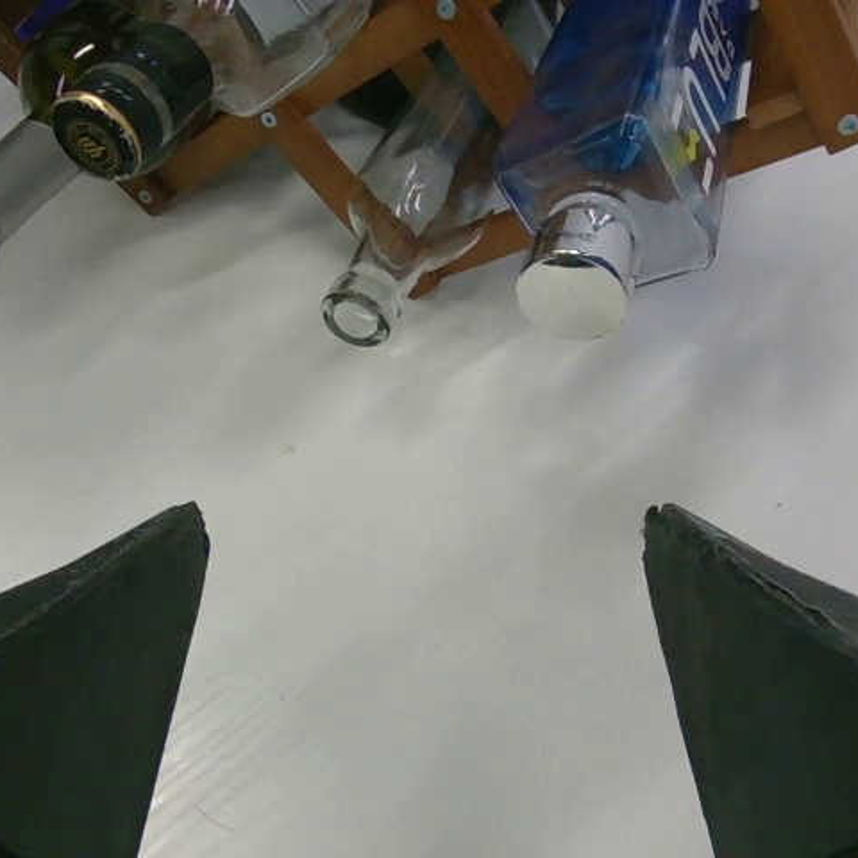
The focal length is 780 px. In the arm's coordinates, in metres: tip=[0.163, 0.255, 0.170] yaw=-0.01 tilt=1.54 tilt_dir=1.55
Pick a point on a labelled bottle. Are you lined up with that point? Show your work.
Labelled bottle: at (226, 54)
Where the gripper would land if lowered straight down: (373, 752)
Error right in the picture ≈ -0.068 m
Error up in the picture ≈ 0.188 m
Picture right, in the arm's axes = (cos(yaw), sin(yaw)) = (cos(-0.01), sin(-0.01)) = (1.000, -0.010)
Picture up, in the arm's axes = (-sin(yaw), cos(yaw)) = (0.010, 1.000)
Move = error right · picture right + error up · picture up = -0.068 · (1.000, -0.010) + 0.188 · (0.010, 1.000) = (-0.066, 0.189) m
New position = tip + move = (0.163, 0.255) + (-0.066, 0.189) = (0.097, 0.444) m
Distance to move = √((-0.066)² + 0.189²) = 0.200 m
Lined up (within 0.02 m)? 0.200 ≥ 0.02, so no
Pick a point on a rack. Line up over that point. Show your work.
Rack: at (815, 108)
Where the gripper would land if lowered straight down: (373, 752)
Error right in the picture ≈ 0.145 m
Error up in the picture ≈ 0.188 m
Picture right, in the arm's axes = (cos(yaw), sin(yaw)) = (cos(-0.01), sin(-0.01)) = (1.000, -0.010)
Picture up, in the arm's axes = (-sin(yaw), cos(yaw)) = (0.010, 1.000)
Move = error right · picture right + error up · picture up = 0.145 · (1.000, -0.010) + 0.188 · (0.010, 1.000) = (0.147, 0.187) m
New position = tip + move = (0.163, 0.255) + (0.147, 0.187) = (0.310, 0.442) m
Distance to move = √(0.147² + 0.187²) = 0.238 m
Lined up to begin with (within 0.02 m)? 0.238 ≥ 0.02, so no
